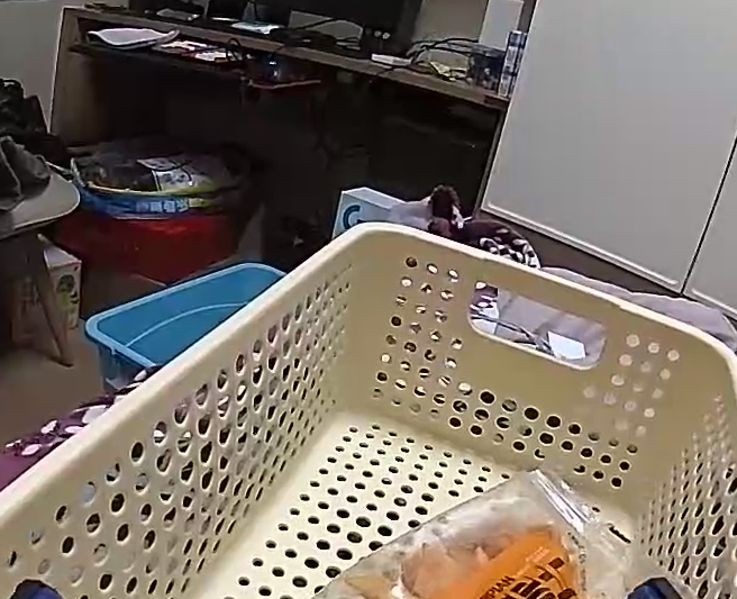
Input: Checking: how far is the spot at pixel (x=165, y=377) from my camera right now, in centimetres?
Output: 19 cm
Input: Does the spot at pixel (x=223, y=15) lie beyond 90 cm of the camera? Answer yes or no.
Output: yes
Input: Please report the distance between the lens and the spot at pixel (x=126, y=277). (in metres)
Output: 1.61 m
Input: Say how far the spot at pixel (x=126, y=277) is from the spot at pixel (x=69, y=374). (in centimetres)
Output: 27 cm
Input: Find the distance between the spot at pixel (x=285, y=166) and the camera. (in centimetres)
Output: 213 cm
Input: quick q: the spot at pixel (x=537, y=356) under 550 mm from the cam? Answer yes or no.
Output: yes
